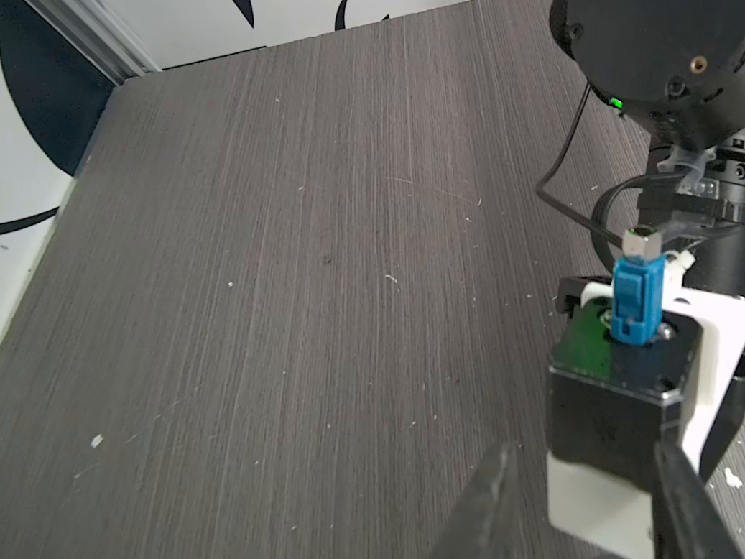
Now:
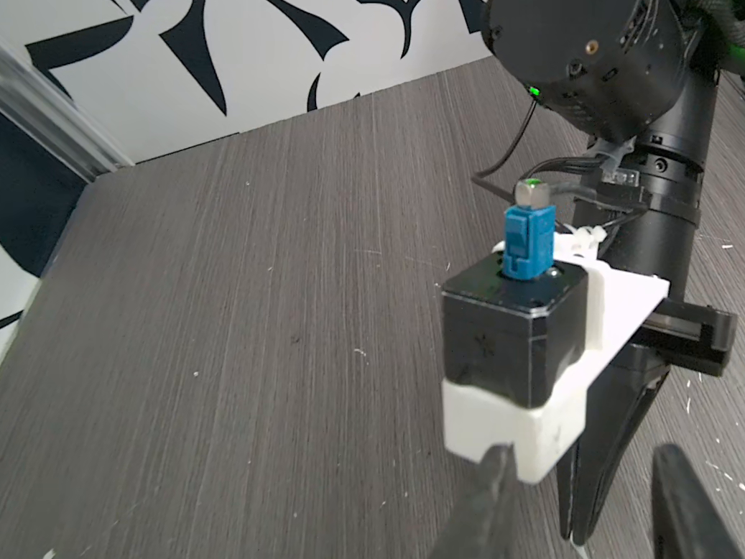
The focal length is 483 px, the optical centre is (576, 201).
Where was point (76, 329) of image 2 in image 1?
[112, 230]
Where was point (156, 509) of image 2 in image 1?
[196, 407]
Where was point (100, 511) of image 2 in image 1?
[144, 404]
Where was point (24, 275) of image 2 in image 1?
[58, 172]
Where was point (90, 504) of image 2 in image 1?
[134, 396]
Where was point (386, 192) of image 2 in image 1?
[417, 121]
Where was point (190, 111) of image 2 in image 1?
[217, 19]
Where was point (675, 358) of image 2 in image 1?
moved
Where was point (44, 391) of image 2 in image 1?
[85, 287]
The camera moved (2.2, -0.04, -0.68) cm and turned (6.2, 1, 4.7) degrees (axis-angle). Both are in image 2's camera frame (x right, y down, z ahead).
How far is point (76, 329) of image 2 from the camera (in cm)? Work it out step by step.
Match in image 1: (112, 230)
Lens distortion: small, but non-square pixels can throw off triangulation
Depth by eye ≈ 41.9 cm
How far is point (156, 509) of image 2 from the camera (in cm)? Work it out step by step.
Match in image 1: (196, 407)
Lens distortion: small, but non-square pixels can throw off triangulation
Depth by eye ≈ 31.6 cm
